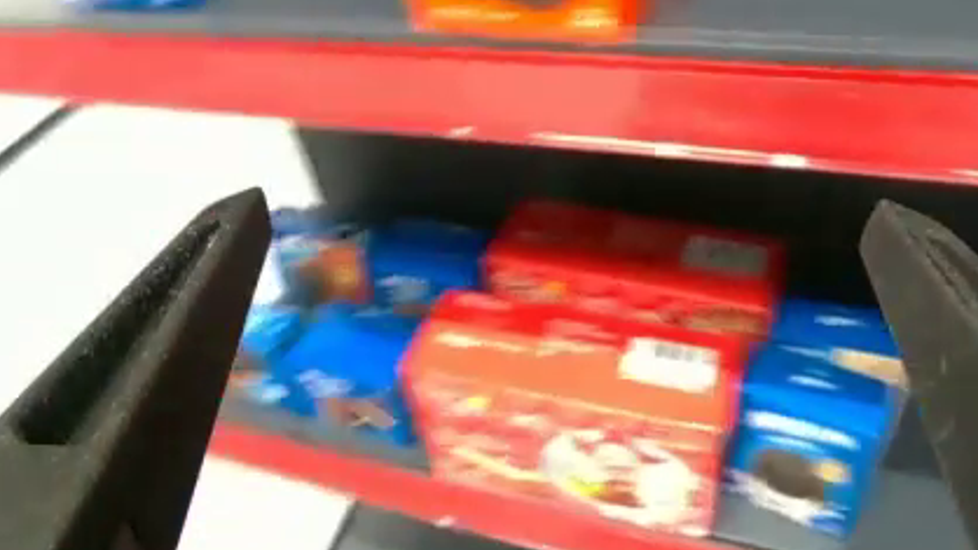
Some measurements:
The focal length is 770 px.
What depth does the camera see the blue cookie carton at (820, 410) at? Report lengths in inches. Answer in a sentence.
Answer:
In camera coordinates, the blue cookie carton at (820, 410) has a depth of 23.9 in.
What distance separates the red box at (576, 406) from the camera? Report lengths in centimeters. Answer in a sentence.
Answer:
From where the picture was taken, the red box at (576, 406) is about 64.5 cm away.
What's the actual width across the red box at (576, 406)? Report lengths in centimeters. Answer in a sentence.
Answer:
The red box at (576, 406) measures 18.6 cm across.
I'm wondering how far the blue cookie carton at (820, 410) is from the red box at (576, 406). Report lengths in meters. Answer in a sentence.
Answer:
The 3D distance between the red box at (576, 406) and the blue cookie carton at (820, 410) comes to 0.194 m.
